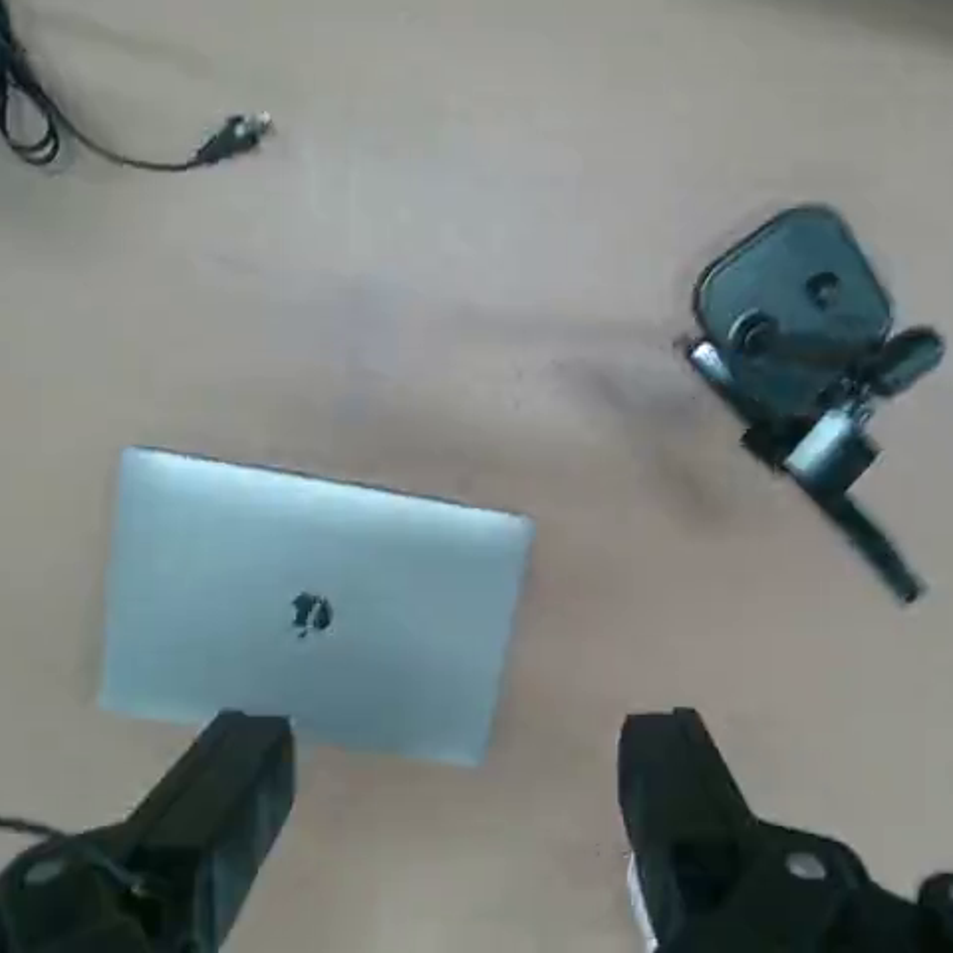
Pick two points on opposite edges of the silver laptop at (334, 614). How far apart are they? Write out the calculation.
Real size: about 30.6 cm
Opposite edges: (109, 576), (506, 643)
Size in the image = sqrt((506 - 109)^2 + (643 - 576)^2) = 403 px
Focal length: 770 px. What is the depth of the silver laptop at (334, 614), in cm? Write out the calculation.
Distance from the camera = focal length * real size / size in the image = 770 * 30.6 / 403 = 58.5 cm
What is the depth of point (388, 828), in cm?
63.9
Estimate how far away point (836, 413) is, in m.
0.330
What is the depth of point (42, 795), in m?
0.615
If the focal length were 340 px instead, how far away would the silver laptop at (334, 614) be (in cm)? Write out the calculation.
Distance from the camera = focal length * real size / size in the image = 340 * 30.6 / 403 = 25.8 cm
